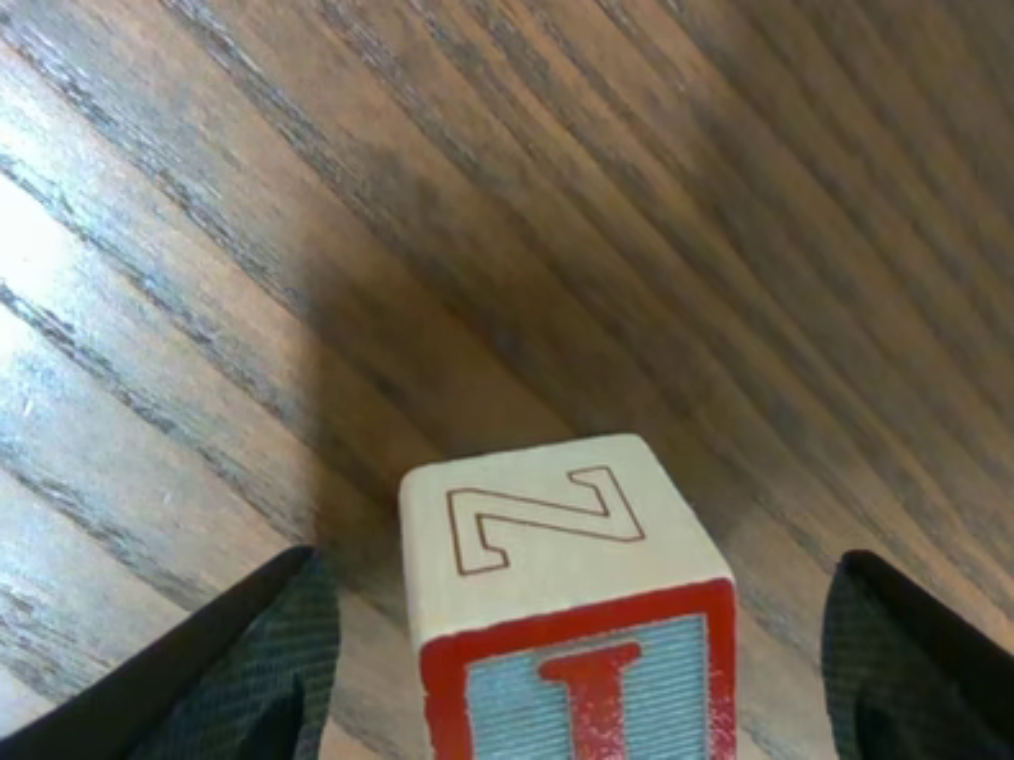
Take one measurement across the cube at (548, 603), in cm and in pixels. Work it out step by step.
Real size ≈ 2.9 cm
Opposite edges: (410, 612), (732, 592)
Apparent size = √((732 − 410)² + (612 − 592)²) = 323 px
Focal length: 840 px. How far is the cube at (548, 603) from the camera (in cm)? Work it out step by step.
Distance = focal length × real size / apparent size = 840 × 2.9 / 323 = 7.5 cm
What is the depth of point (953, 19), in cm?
10.0
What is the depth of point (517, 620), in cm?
7.2
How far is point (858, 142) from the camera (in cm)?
10.1
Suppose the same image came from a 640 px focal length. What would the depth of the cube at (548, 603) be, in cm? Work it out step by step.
Distance = focal length × real size / apparent size = 640 × 2.9 / 323 = 5.7 cm
